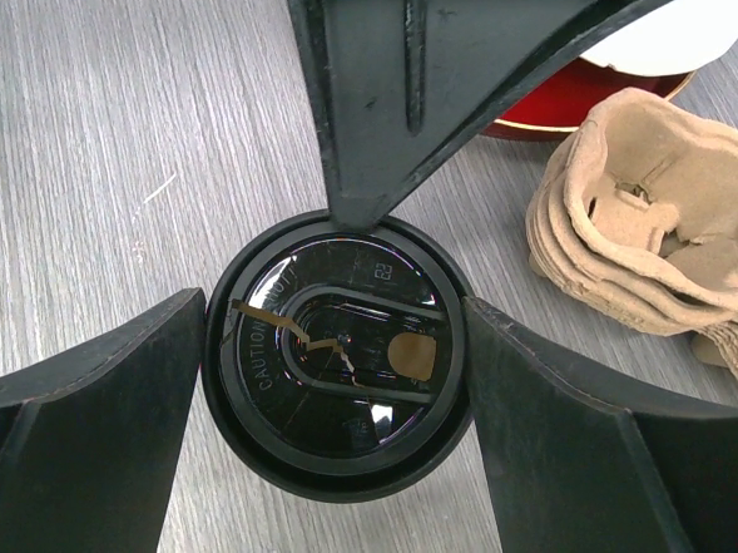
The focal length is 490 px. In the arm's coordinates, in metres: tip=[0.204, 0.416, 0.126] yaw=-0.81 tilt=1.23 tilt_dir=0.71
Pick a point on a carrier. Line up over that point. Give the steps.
Carrier: pixel (639, 215)
Spot straight below the gripper: (329, 310)
Gap right in the picture ~ 0.183 m
Gap up in the picture ~ 0.080 m
Picture right, in the arm's axes = (cos(yaw), sin(yaw)) = (cos(-0.81), sin(-0.81)) = (0.689, -0.724)
Picture up, in the arm's axes = (-sin(yaw), cos(yaw)) = (0.724, 0.689)
Move = gap right * picture right + gap up * picture up = 0.183 * (0.689, -0.724) + 0.080 * (0.724, 0.689) = (0.184, -0.077) m
New position = tip + move = (0.204, 0.416) + (0.184, -0.077) = (0.388, 0.339) m
Distance to move = sqrt(0.184**2 + (-0.077)**2) = 0.199 m
Lined up before the move (within 0.02 m)? 0.199 >= 0.02, so no
